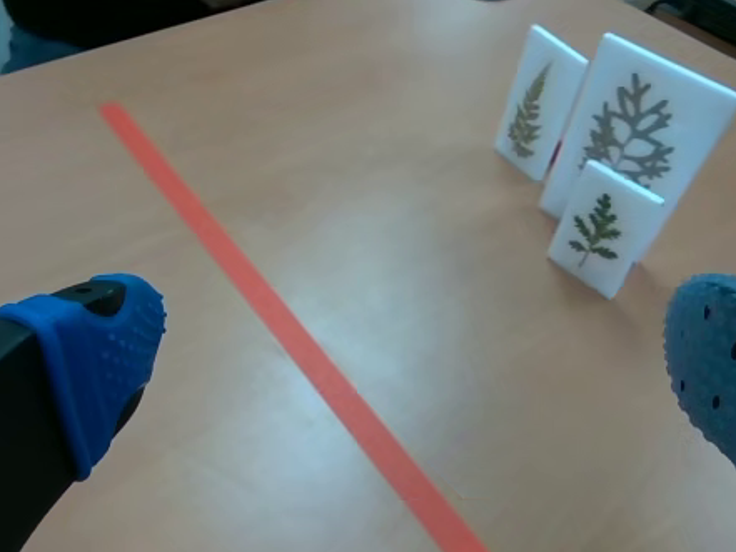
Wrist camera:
what's the real distance the point at column 107, row 379 to the point at column 608, row 234
A) 1.48 m
B) 0.40 m
C) 0.62 m
D) 0.96 m
Answer: B
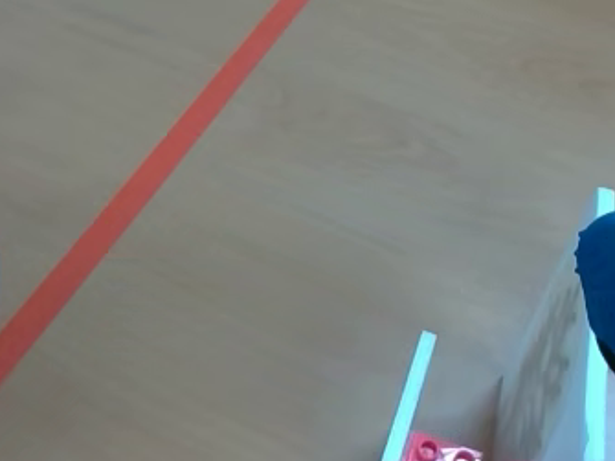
what's the real distance the point at column 593, row 375 to the point at column 188, row 46
A) 0.79 m
B) 0.39 m
Answer: B
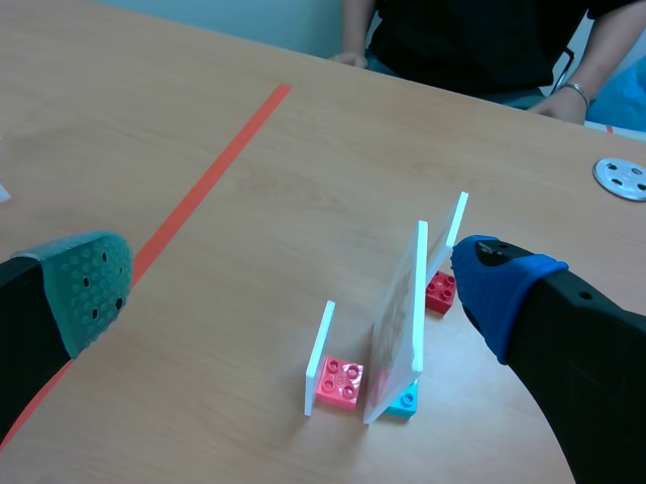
what's the real distance the point at column 64, row 236 to the point at column 401, row 422
A) 0.67 m
B) 0.21 m
C) 0.37 m
Answer: C
